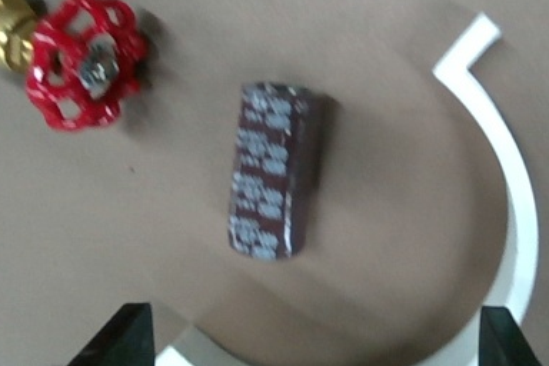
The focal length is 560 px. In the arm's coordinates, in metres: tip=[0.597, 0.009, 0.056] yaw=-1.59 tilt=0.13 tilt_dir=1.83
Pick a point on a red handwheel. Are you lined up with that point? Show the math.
Red handwheel: at (60, 53)
Going straight down, the gripper lands at: (344, 260)
Error right in the picture ≈ -0.086 m
Error up in the picture ≈ 0.085 m
Picture right, in the arm's axes = (cos(yaw), sin(yaw)) = (cos(-1.59), sin(-1.59)) = (-0.019, -1.000)
Picture up, in the arm's axes = (-sin(yaw), cos(yaw)) = (1.000, -0.019)
Move = error right × picture right + error up × picture up = -0.086 × (-0.019, -1.000) + 0.085 × (1.000, -0.019) = (0.087, 0.084) m
Target = tip + move = (0.597, 0.009) + (0.087, 0.084) = (0.684, 0.093) m
Distance to move = √(0.087² + 0.084²) = 0.121 m
Lined up (within 0.02 m)? 0.121 ≥ 0.02, so no
